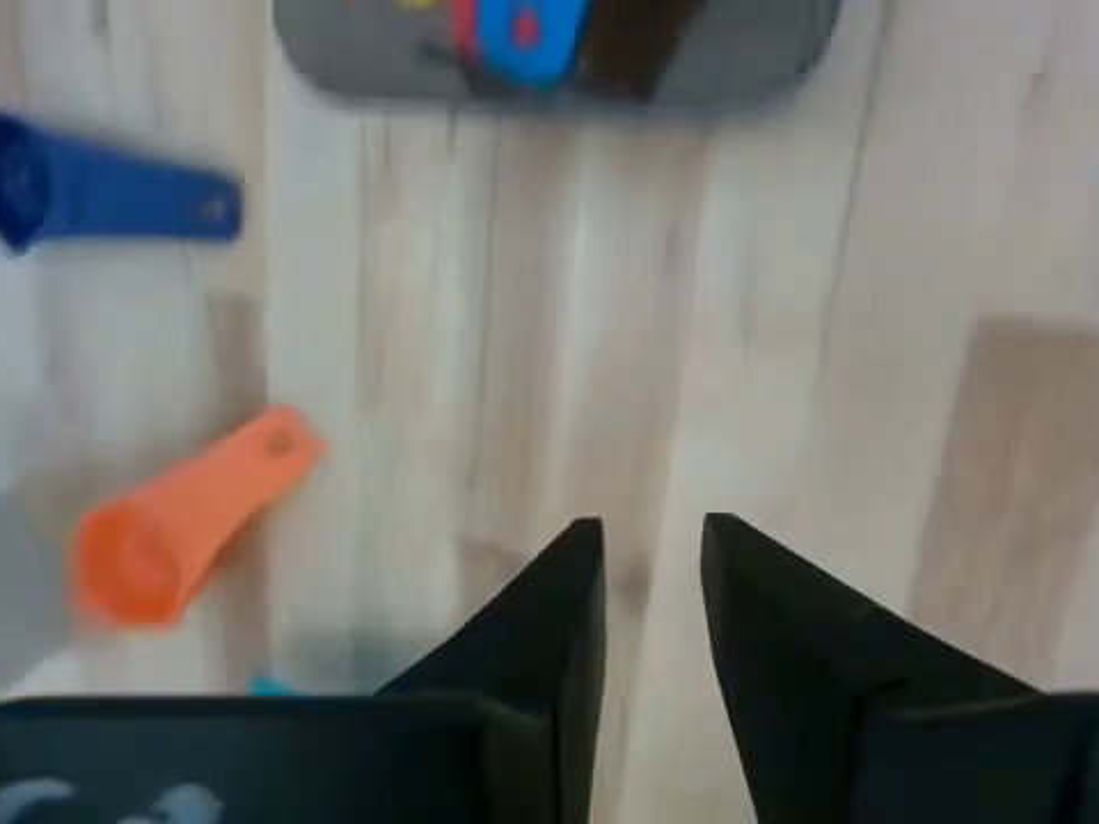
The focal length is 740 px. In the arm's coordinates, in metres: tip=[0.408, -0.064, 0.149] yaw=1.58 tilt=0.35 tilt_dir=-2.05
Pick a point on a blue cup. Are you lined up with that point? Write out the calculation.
Blue cup: at (49, 184)
Where the gripper would land: (752, 395)
Offset right in the picture ~ -0.287 m
Offset up in the picture ~ 0.081 m
Picture right, in the arm's axes = (cos(yaw), sin(yaw)) = (cos(1.58), sin(1.58)) = (-0.009, 1.000)
Picture up, in the arm's axes = (-sin(yaw), cos(yaw)) = (-1.000, -0.009)
Move = offset right * picture right + offset up * picture up = -0.287 * (-0.009, 1.000) + 0.081 * (-1.000, -0.009) = (-0.078, -0.288) m
Goal = tip + move = (0.408, -0.064) + (-0.078, -0.288) = (0.330, -0.352) m
Length of the move = sqrt((-0.078)**2 + (-0.288)**2) = 0.298 m
Lined up (within 0.02 m)? 0.298 >= 0.02, so no
